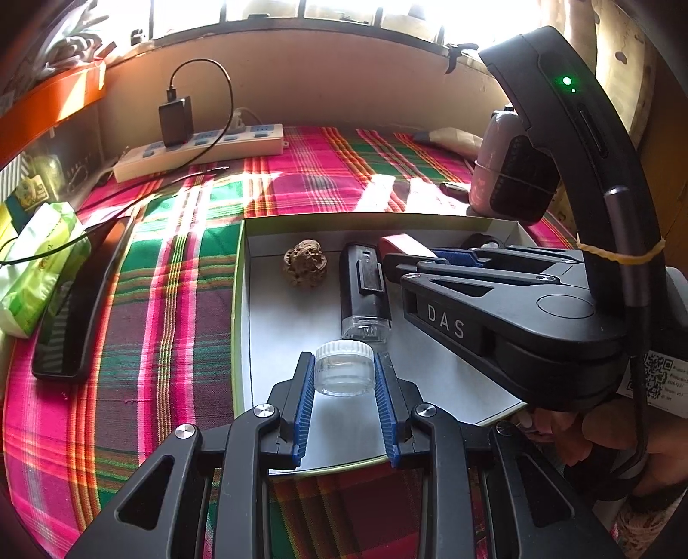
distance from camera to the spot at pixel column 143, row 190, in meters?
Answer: 0.236
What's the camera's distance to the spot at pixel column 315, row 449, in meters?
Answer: 0.111
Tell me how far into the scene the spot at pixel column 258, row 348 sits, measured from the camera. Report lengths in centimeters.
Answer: 13.9
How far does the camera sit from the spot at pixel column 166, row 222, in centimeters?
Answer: 20.0
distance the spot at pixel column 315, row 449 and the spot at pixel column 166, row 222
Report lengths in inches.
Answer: 8.9
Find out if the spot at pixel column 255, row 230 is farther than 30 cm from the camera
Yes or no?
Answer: no
